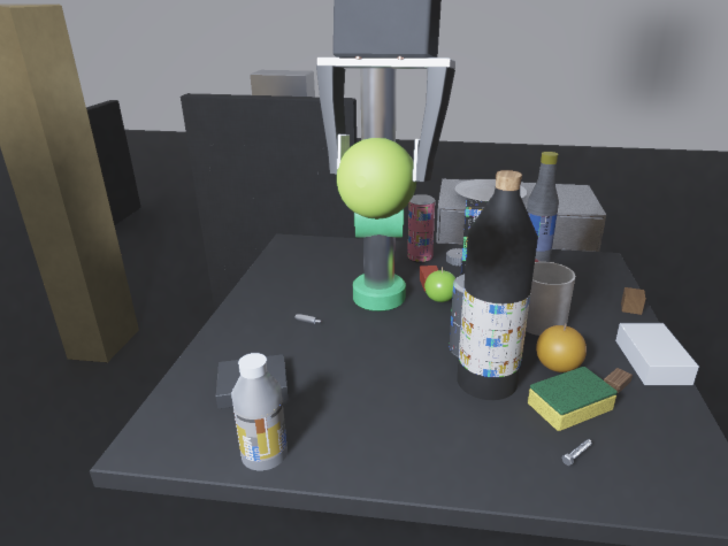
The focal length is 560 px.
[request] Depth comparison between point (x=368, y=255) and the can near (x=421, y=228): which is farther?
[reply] the can near (x=421, y=228)
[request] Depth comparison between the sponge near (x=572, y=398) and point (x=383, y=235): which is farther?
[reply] point (x=383, y=235)
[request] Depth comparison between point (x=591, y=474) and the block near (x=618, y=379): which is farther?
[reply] the block near (x=618, y=379)
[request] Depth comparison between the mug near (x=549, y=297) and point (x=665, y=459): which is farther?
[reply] the mug near (x=549, y=297)
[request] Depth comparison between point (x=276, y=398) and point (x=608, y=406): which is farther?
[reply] point (x=608, y=406)
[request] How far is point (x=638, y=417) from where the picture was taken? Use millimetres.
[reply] 730 millimetres
